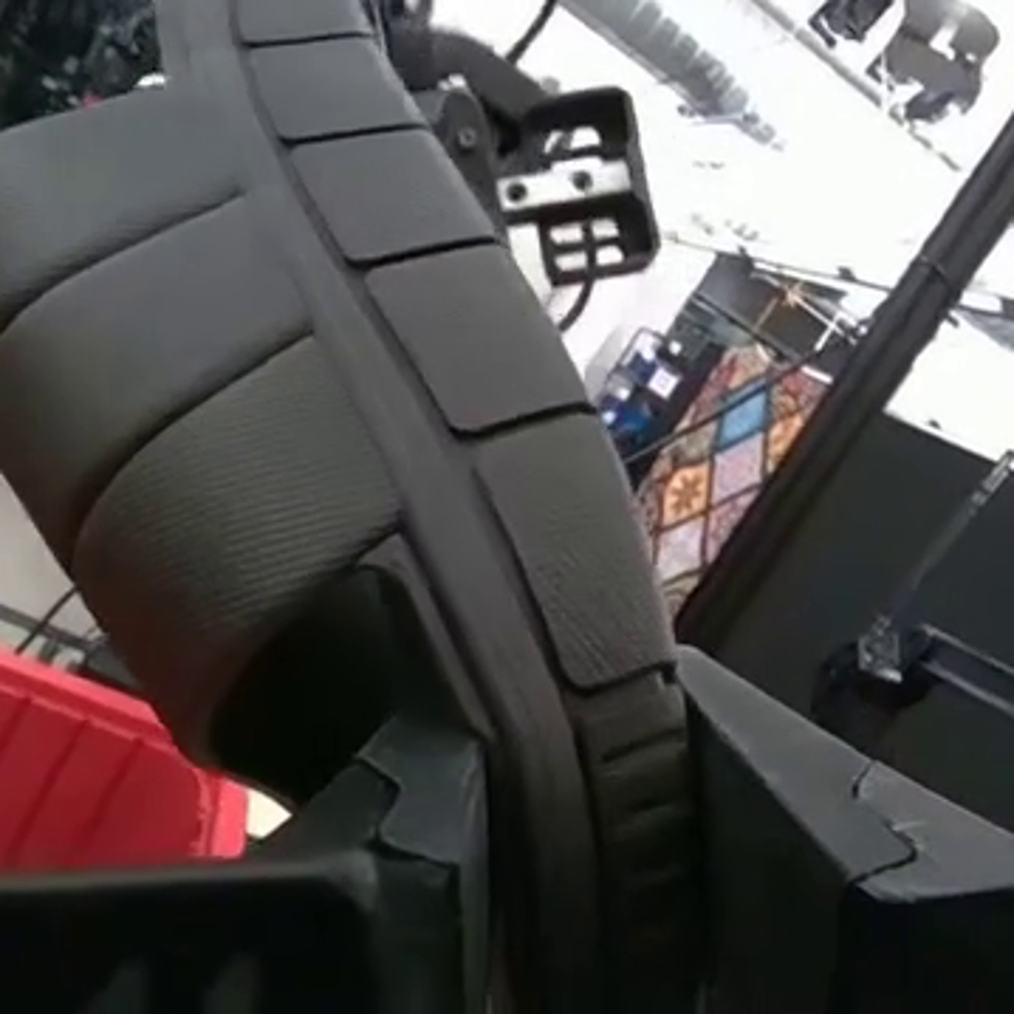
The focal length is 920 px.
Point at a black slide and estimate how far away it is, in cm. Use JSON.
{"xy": [233, 329], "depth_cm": 9.6}
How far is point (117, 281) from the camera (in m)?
0.097
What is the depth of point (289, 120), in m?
0.103
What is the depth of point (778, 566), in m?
0.698
